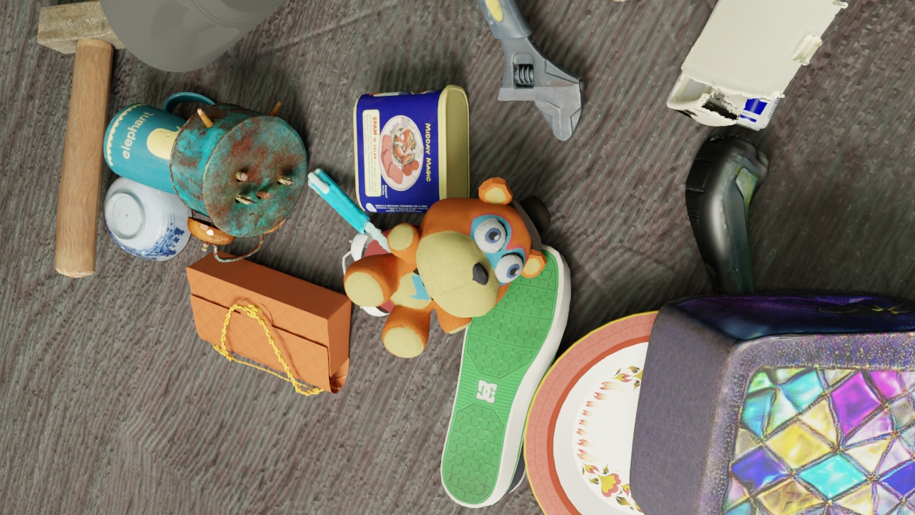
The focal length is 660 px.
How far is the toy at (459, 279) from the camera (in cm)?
55.1
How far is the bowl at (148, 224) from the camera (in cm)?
74.2
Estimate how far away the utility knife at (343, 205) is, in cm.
62.9
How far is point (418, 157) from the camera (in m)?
0.576
